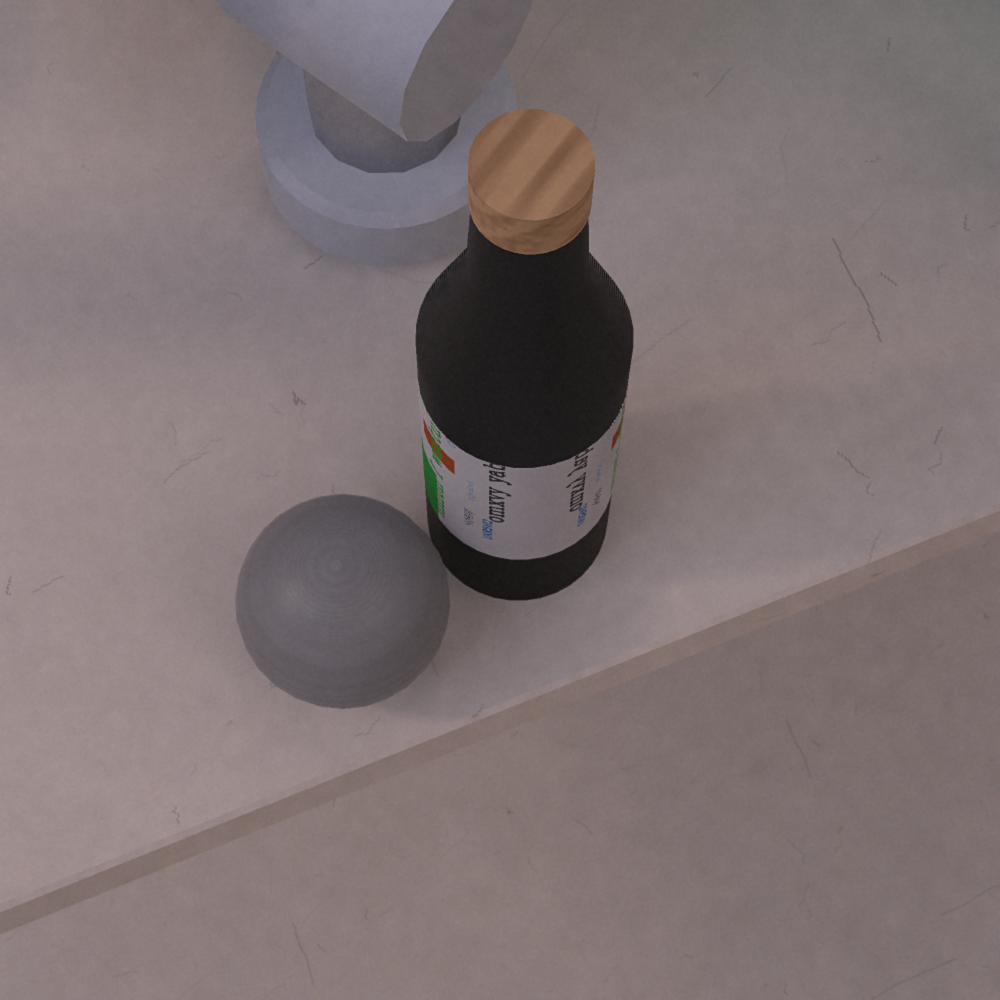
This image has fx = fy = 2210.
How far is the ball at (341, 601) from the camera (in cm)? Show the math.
Real size ~ 6.5 cm
Endpoints: (267, 677), (417, 526)
Size in the image = sqrt((417 - 267)**2 + (677 - 526)**2) = 213 px
Distance = focal length * real size / size in the image = 2210 * 6.5 / 213 = 67.4 cm
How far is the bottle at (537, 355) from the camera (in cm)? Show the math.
Real size ~ 5.8 cm
Endpoints: (416, 355), (631, 355)
Size in the image = 631 - 416 = 215 px
Distance = focal length * real size / size in the image = 2210 * 5.8 / 215 = 59.6 cm
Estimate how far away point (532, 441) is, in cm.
60.0
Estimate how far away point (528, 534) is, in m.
0.67
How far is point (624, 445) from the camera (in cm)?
74.5
